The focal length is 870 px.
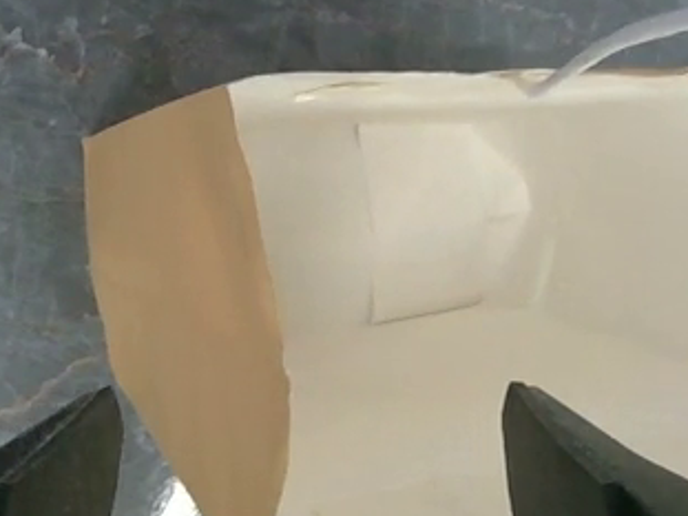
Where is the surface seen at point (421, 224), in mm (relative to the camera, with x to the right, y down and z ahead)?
(40, -17, 455)

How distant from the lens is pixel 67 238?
41.0cm

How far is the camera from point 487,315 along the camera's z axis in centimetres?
45.7

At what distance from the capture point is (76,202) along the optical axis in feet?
1.34

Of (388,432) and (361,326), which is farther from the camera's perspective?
(361,326)

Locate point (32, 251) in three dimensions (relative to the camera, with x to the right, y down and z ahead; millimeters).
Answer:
(-147, -3, 405)

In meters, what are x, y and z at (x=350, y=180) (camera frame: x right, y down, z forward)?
(0.003, -0.038, 0.439)

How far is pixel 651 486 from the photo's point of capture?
99 mm

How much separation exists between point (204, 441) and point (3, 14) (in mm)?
257

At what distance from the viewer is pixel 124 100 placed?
16.28 inches

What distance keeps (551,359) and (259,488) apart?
0.21m

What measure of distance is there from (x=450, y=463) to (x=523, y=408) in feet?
0.48

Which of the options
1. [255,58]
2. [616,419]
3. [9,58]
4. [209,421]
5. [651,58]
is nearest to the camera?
[209,421]

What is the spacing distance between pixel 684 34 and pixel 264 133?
10.83 inches

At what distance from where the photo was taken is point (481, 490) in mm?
247

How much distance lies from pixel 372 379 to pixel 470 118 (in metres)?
0.15

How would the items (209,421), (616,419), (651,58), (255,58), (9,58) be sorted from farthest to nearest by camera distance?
(651,58), (255,58), (9,58), (616,419), (209,421)

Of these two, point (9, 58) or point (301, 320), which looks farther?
point (301, 320)

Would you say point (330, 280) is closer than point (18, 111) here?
No

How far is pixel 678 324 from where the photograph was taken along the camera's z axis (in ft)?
1.11

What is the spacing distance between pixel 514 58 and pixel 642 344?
0.649 ft

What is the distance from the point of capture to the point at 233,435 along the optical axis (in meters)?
0.20

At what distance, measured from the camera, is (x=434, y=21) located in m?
0.47
